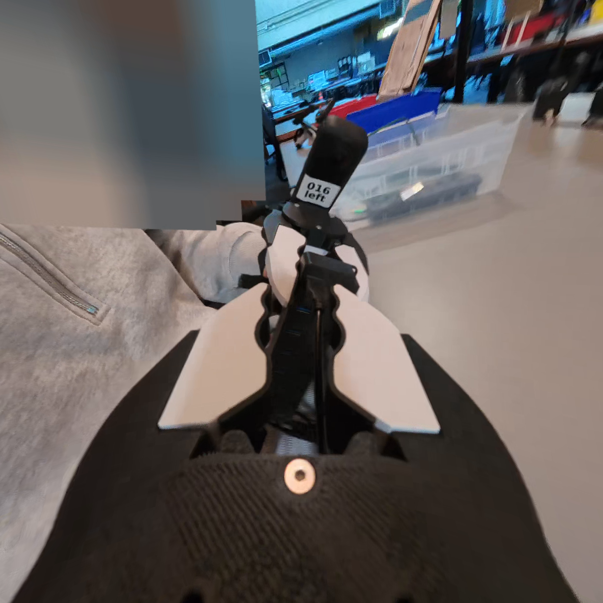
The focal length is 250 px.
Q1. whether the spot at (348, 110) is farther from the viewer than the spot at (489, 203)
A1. Yes.

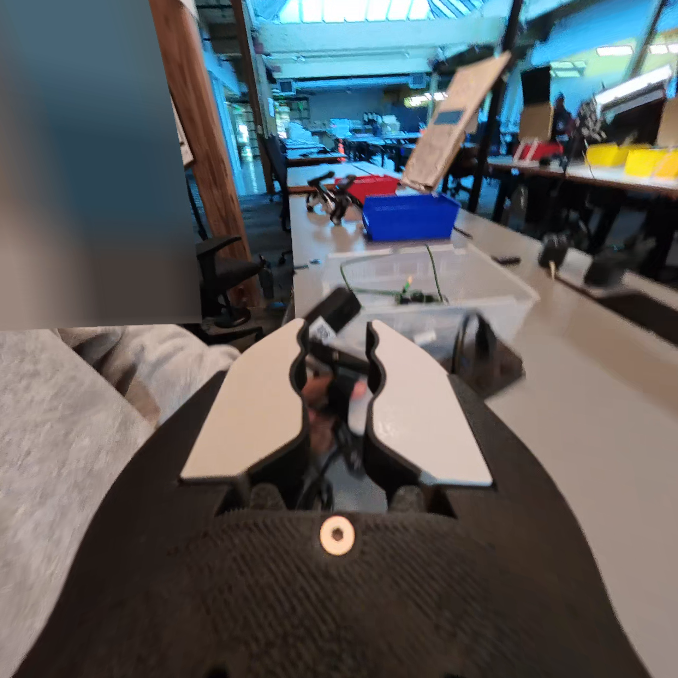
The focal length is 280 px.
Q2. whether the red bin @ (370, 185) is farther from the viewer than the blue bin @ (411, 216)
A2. Yes.

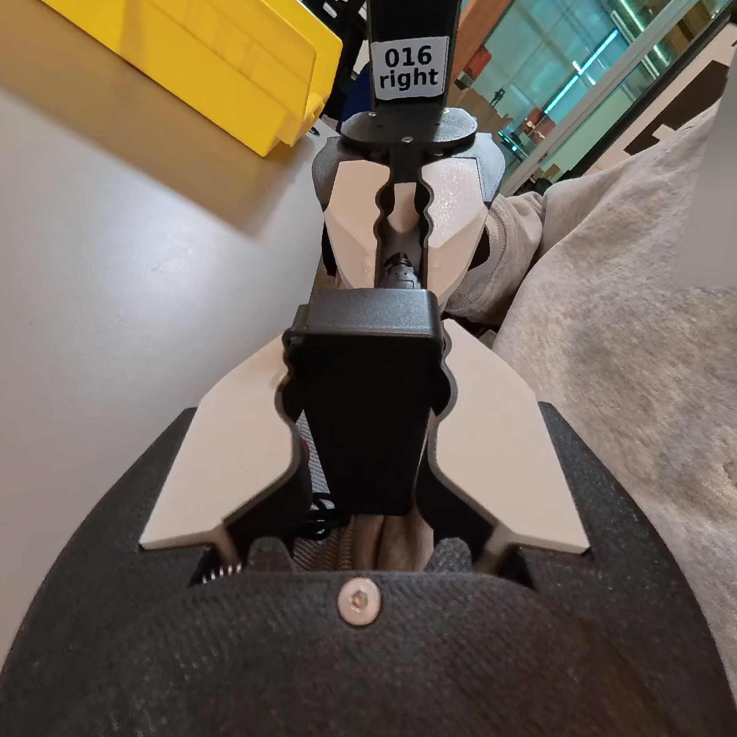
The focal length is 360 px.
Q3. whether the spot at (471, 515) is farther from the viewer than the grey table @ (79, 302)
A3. No.

